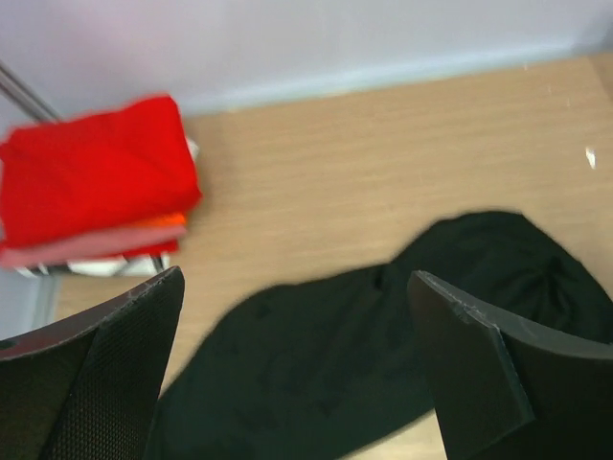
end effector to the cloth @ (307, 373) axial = 83mm
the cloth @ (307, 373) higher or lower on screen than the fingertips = lower
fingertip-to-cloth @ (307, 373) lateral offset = right 5mm
